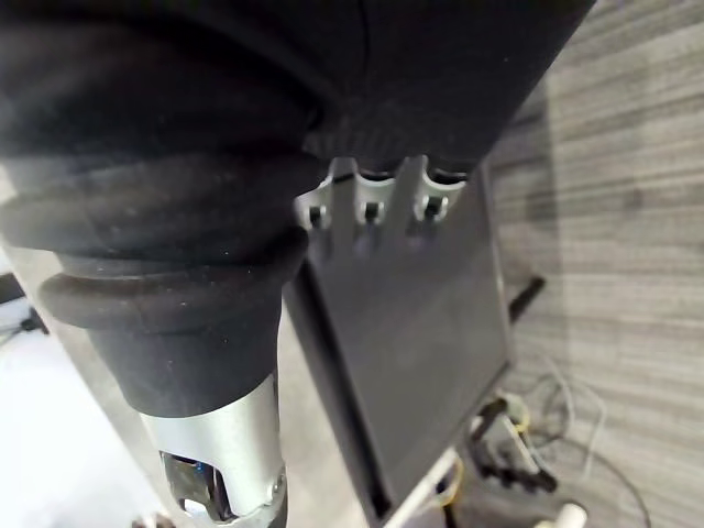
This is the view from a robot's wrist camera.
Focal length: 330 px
Question: Using depth, how far is the point at [422, 319] from the dark cabinet located at [418, 330], in inches? Digits only.
Answer: 0.6

Question: Using depth, how far is the point at [664, 360] from the point at [323, 358], in inches? Digits only.
Answer: 27.0

Question: Using depth, how far is the point at [470, 128] from the point at [536, 278], in inches? Digits only.
Answer: 29.1

Question: Using depth, how far is the point at [134, 119] from the point at [496, 124], in inches? Digits only.
Answer: 2.6

Question: How far away does the dark cabinet located at [418, 330] sit from the point where this was shot, in inches? Digits only.
Answer: 14.5

Question: Need to know the nearer one: the point at [496, 124] or the point at [536, 278].
Answer: point at [496, 124]

Question: Depth ordering question: the point at [323, 358] in front of the point at [134, 119] relative to the camera?
Answer: No.

Question: i need the depth for the point at [422, 319]
Measure in inches. Digits only.
Answer: 14.6

